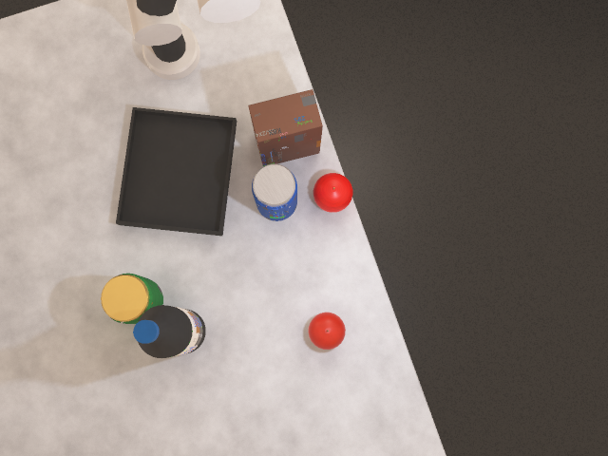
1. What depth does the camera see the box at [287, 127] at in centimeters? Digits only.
106.8
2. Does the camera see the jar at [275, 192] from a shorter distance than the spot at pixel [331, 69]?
Yes.
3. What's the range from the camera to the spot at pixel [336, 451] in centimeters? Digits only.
115.9
